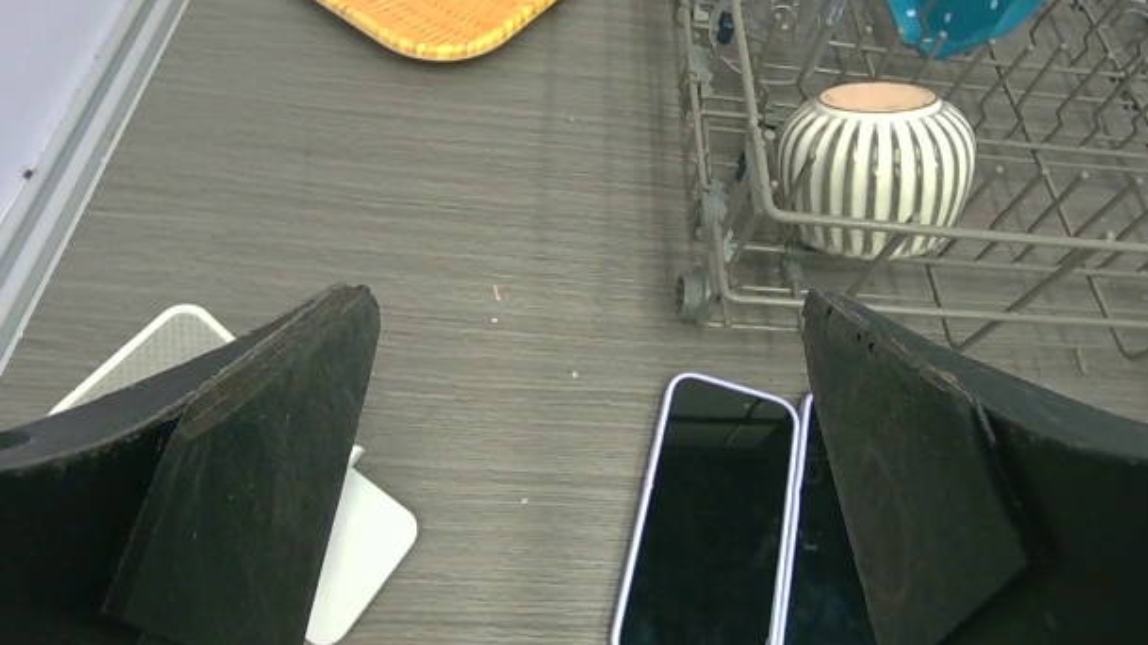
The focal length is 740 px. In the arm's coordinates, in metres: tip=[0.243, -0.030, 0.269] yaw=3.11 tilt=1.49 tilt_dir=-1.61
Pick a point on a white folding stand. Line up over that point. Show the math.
White folding stand: at (374, 530)
Going straight down, the gripper lands at: (522, 552)
Gap right in the image: about -0.070 m
Gap up in the image: about 0.007 m
Image right, in the arm's axes = (cos(yaw), sin(yaw)) = (cos(3.11), sin(3.11)) = (-1.000, 0.032)
Image up, in the arm's axes = (-sin(yaw), cos(yaw)) = (-0.032, -1.000)
Move = gap right * image right + gap up * image up = -0.070 * (-1.000, 0.032) + 0.007 * (-0.032, -1.000) = (0.070, -0.009) m
Target = tip + move = (0.243, -0.030) + (0.070, -0.009) = (0.313, -0.039) m
Length of the move = sqrt(0.070^2 + (-0.009)^2) = 0.071 m
Lined up to begin with (within 0.02 m)? 0.071 >= 0.02, so no
